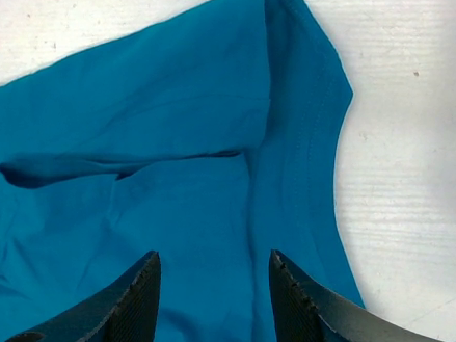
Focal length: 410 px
the flat teal cloth near (x=138, y=130) sideways distance from gripper: 5 cm left
fingertip plane to the flat teal cloth near (x=138, y=130): 10 cm
